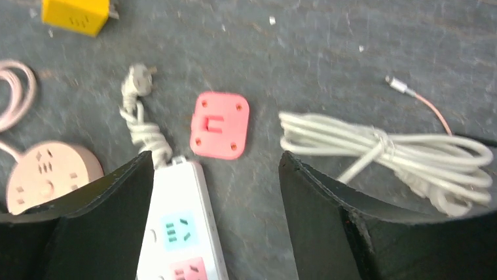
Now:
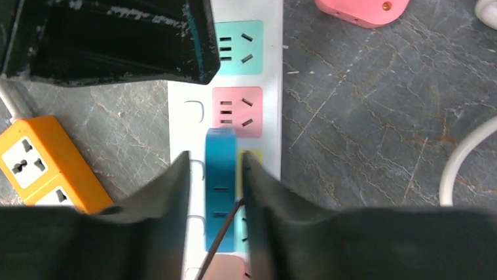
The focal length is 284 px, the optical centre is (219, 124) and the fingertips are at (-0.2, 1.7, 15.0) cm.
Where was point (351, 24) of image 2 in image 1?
[220, 159]
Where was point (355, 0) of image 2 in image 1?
[215, 147]
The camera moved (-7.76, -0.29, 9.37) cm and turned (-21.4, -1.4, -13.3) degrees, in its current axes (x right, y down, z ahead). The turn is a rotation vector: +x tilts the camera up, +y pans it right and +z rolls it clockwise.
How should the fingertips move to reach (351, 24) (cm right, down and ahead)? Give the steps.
Match in image 1: (220, 159)
Lens distortion: small
Corrected for the turn = (220, 159) rotated by (21.4, 1.4, 13.3) degrees = (231, 52)
Disparity in x = 231 - 351 = -120 px
Pixels from centre = 231 - 219 = 12 px
Depth = (focal length · move right - pixels from centre · move ahead) / disparity = (284 · (-7.76) - 12 · 9.37) / (-120) = (-2203.84 - 112.44) / (-120) = -2316.28 / (-120) = 19.3 cm
Right of the camera = (x - centre x) · depth / focal length = (351 - 219) · 19.3 / 284 = 9.0 cm
Down from the camera = (y - centre y) · depth / focal length = (24 - 124) · 19.3 / 284 = -6.8 cm
Offset = (right, down, depth) - fingertips = (9.0, -6.8, 19.3) - (-0.2, 1.7, 15.0) = (9.2, -8.5, 4.3) cm
Is that point where the fingertips would close? no
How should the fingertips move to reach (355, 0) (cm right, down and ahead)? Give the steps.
Match in image 1: (215, 147)
Lens distortion: small
Corrected for the turn = (215, 147) rotated by (21.4, 1.4, 13.3) degrees = (229, 39)
Disparity in x = 229 - 355 = -126 px
Pixels from centre = 229 - 219 = 10 px
Depth = (focal length · move right - pixels from centre · move ahead) / disparity = (284 · (-7.76) - 10 · 9.37) / (-126) = (-2203.84 - 93.7) / (-126) = -2297.54 / (-126) = 18.2 cm
Right of the camera ≈ 8.9 cm
Down from the camera ≈ -8.0 cm
Offset = (right, down, depth) - fingertips = (8.9, -8.0, 18.2) - (-0.2, 1.7, 15.0) = (9.1, -9.7, 3.2) cm
Is that point where the fingertips would close? no
